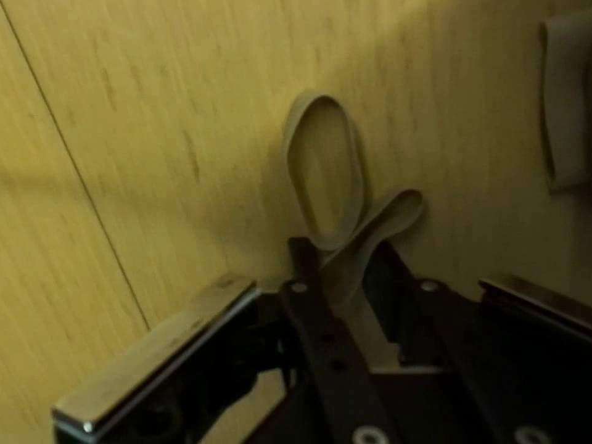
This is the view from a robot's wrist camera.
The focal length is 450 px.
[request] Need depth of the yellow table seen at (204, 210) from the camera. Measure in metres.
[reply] ~0.160 meters
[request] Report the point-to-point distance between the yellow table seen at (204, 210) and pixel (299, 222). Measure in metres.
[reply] ~0.035 meters
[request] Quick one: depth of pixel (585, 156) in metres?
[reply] ~0.162 meters
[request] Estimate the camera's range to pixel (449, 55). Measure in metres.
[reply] ~0.147 meters
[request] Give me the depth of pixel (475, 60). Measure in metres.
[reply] ~0.149 meters
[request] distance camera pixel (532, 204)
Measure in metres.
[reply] ~0.172 meters
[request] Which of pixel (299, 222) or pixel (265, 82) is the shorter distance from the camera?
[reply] pixel (265, 82)
